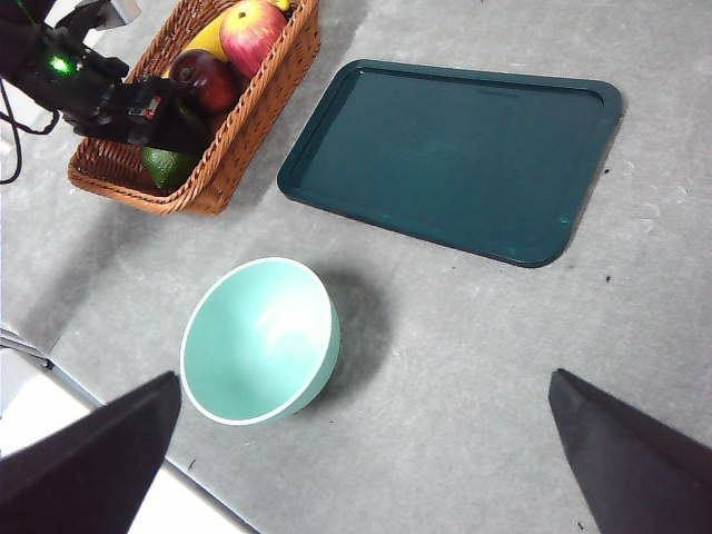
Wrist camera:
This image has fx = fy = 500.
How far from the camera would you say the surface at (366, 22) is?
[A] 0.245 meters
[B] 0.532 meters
[B]

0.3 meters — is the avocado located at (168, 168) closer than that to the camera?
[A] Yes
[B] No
[B]

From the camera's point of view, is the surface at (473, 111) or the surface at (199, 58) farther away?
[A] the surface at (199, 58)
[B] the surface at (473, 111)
[A]

